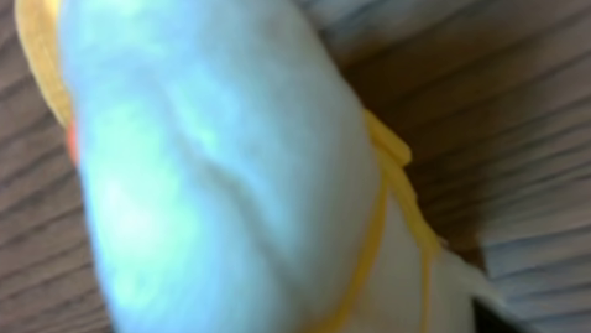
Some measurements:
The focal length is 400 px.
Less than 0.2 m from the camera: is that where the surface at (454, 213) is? yes
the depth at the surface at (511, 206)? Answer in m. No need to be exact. roughly 0.11 m
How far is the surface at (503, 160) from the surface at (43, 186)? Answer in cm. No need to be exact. roughly 14 cm
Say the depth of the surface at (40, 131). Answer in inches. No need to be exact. roughly 5 in
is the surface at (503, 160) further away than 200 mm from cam no
